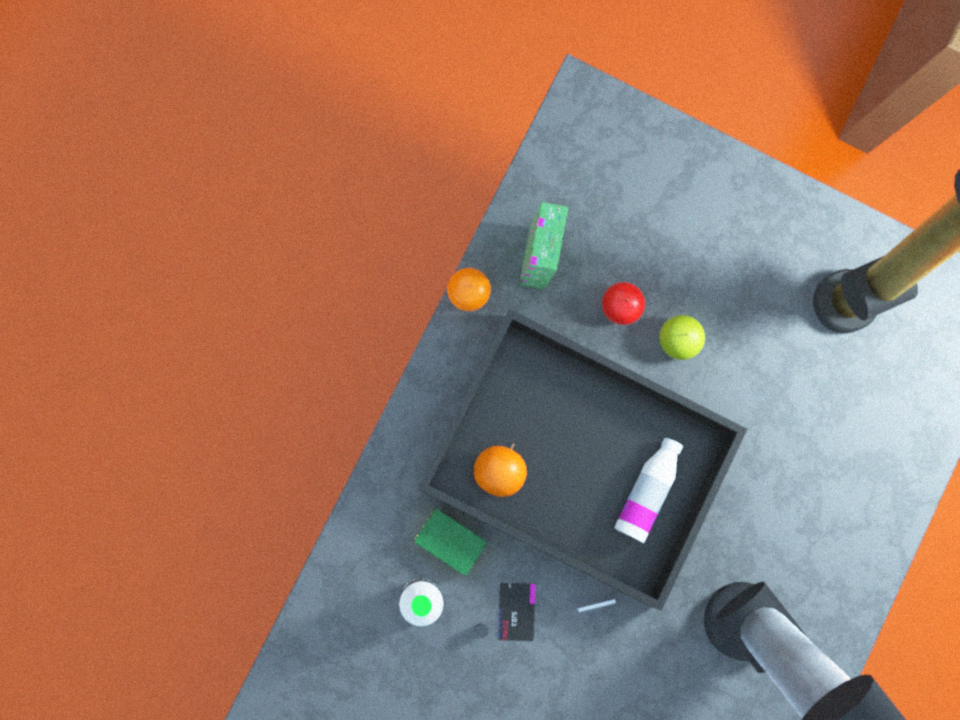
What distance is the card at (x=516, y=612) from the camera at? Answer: 2.06m
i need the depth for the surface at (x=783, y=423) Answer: 2.11m
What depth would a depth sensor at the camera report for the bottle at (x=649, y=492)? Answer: 2.04m
